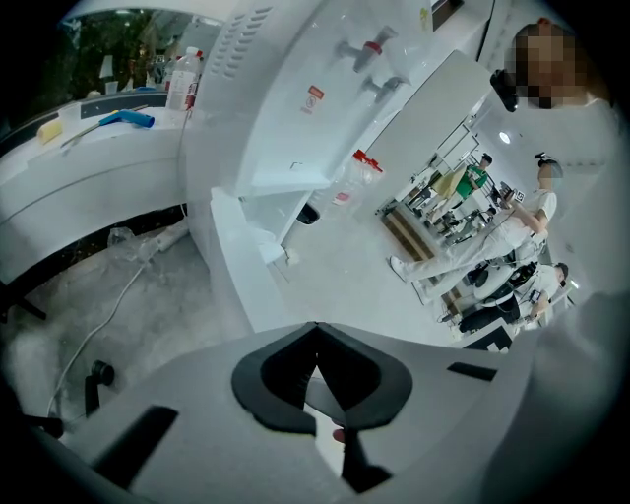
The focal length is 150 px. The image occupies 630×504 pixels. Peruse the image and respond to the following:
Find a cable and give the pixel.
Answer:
(99, 327)

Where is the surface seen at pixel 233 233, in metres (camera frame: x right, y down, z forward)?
(-0.101, -0.020, 0.170)

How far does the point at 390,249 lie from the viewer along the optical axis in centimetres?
148.4

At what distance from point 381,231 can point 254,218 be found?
1.488 m

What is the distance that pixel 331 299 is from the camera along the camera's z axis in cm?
69.0

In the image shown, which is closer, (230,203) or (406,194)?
(230,203)

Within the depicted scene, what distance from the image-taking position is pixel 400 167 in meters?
1.046

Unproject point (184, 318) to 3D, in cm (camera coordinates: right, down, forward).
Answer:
(-40.2, 21.1, 34.5)

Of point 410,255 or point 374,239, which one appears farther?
point 410,255

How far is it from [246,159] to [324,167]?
244mm

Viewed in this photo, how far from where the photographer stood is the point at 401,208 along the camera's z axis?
204.4 centimetres

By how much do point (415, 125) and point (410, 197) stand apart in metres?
1.900

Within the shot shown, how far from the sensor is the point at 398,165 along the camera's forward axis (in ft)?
3.436

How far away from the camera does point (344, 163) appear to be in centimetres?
35.8

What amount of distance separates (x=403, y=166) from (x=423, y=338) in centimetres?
140.7

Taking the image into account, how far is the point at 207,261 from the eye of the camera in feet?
1.465

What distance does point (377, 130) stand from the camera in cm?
100.5

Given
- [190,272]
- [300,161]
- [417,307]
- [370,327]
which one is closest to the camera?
[300,161]
